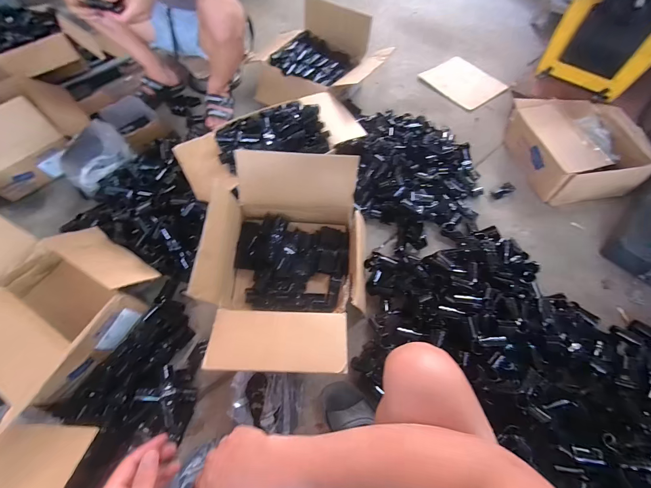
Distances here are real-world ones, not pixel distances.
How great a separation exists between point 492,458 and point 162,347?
734 mm

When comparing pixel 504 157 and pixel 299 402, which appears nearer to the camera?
pixel 299 402

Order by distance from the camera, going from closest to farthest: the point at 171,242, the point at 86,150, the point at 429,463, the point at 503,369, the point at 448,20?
1. the point at 429,463
2. the point at 503,369
3. the point at 171,242
4. the point at 86,150
5. the point at 448,20

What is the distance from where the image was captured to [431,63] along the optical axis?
1478 mm

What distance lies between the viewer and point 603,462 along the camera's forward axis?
61.5 cm

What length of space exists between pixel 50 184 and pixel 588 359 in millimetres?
1677

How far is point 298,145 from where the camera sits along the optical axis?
93.1 cm

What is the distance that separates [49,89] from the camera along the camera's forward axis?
1174mm

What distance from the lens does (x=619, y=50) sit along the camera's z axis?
3.546 ft

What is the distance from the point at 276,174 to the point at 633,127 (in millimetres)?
1288

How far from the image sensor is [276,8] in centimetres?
164.7

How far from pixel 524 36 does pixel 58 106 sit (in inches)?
95.08

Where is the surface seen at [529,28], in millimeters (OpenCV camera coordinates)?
(1199, -1267, 1767)

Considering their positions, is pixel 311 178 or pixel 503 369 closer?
pixel 503 369

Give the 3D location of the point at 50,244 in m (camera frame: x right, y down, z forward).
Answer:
(-0.753, 0.001, 0.823)

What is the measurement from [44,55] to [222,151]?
0.854 m

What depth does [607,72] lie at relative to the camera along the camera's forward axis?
113.7cm

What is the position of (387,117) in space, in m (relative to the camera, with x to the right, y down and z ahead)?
(0.241, -0.490, 1.165)

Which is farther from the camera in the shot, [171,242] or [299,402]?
[171,242]

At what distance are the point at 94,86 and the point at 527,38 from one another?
2.335 meters

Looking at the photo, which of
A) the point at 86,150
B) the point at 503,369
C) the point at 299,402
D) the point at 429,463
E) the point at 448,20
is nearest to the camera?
the point at 429,463

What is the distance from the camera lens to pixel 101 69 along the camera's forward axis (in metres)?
1.316

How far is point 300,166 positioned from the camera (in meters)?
0.812
